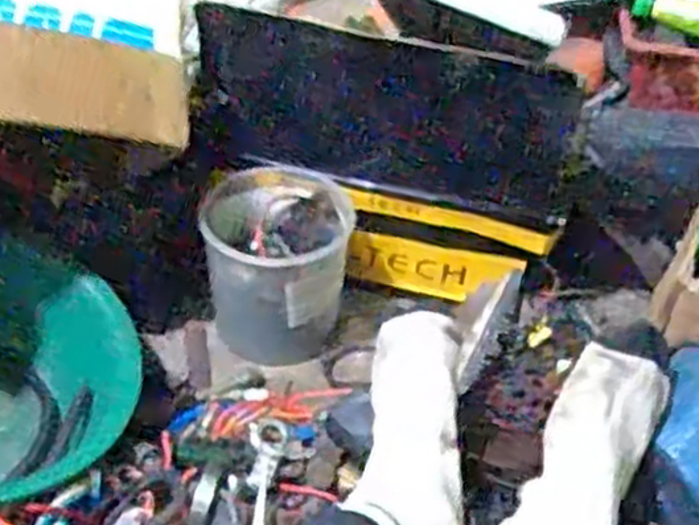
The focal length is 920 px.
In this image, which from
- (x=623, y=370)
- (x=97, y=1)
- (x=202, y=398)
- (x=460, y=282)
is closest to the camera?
(x=623, y=370)

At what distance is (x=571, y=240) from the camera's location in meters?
1.06

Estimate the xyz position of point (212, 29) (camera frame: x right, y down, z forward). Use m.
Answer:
(-0.149, -0.251, 0.984)

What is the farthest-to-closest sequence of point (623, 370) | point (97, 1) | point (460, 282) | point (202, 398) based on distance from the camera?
point (460, 282), point (202, 398), point (97, 1), point (623, 370)

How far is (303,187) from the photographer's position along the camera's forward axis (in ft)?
3.48

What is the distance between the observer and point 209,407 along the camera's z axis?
964 millimetres

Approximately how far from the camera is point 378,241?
3.625 ft

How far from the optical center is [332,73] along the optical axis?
1041mm

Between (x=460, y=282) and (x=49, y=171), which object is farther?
(x=460, y=282)

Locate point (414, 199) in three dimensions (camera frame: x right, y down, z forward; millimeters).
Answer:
(75, -74, 1080)

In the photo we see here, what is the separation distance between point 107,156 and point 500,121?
1.432ft

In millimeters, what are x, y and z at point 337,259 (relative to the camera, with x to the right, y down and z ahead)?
(-13, -3, 1003)

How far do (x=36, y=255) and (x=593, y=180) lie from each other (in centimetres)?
61.6

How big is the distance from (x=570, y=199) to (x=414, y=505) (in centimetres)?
44.9

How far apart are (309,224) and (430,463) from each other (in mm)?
320

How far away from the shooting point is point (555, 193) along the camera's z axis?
1052 millimetres

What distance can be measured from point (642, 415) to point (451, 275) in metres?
0.36

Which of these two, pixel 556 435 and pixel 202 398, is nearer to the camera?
pixel 556 435

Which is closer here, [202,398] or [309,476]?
[309,476]

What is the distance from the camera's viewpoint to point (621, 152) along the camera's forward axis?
1060mm

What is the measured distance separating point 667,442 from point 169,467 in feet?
1.48

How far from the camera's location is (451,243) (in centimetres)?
109.1

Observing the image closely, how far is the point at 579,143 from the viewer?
104.9 centimetres
